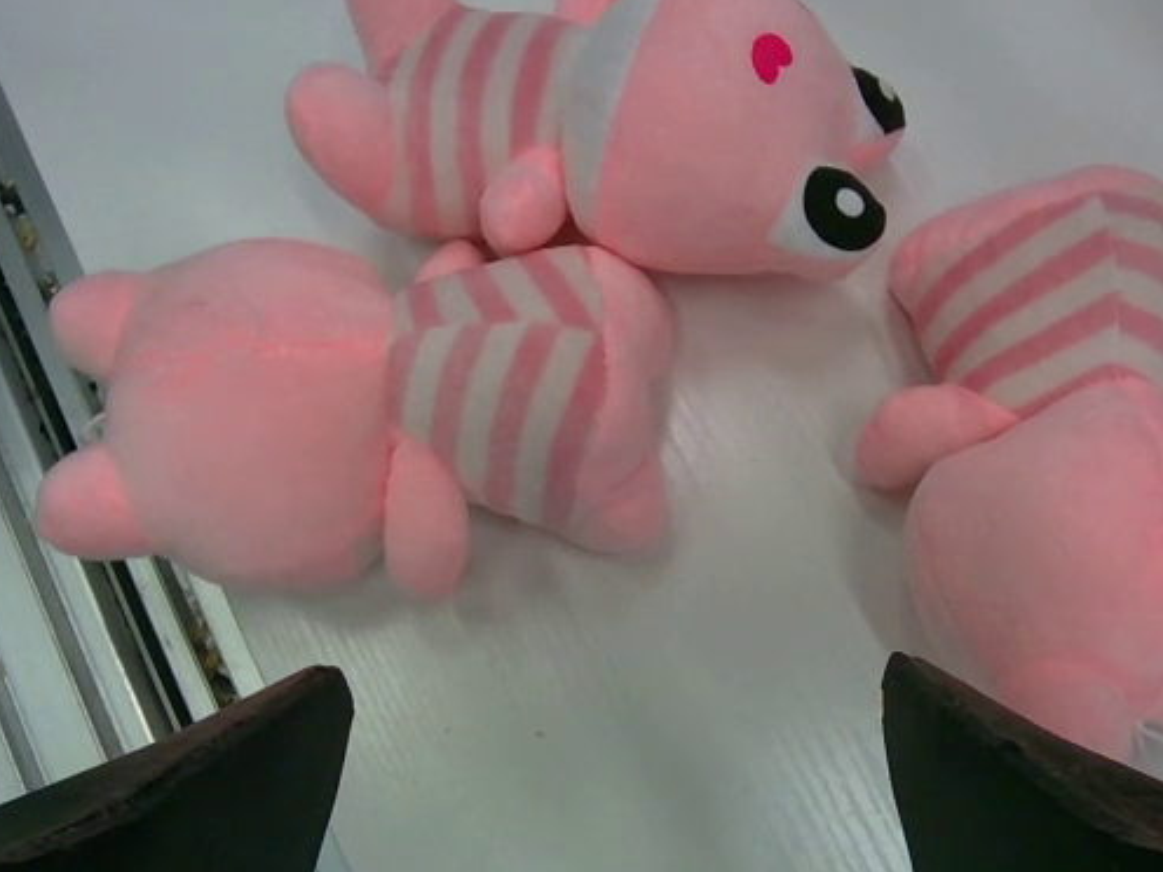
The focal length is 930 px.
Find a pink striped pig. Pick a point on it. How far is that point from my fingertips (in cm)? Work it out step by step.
Where the fingertips would meet: at (612, 682), depth ~ 14.9 cm
Pink striped pig: at (699, 132), depth ~ 27.0 cm
Ahead = object depth - fingertip depth = 27.0 - 14.9 = 12.1 cm
Right of the fingertips ~ 2.1 cm
Down from the fingertips ~ -14.5 cm
Distance = sqrt(ahead**2 + right**2 + down**2) = sqrt(12.1**2 + 2.1**2 + (-14.5)**2) = 19.0 cm
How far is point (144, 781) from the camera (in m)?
0.094
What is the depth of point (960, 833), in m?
0.112
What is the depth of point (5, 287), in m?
0.375
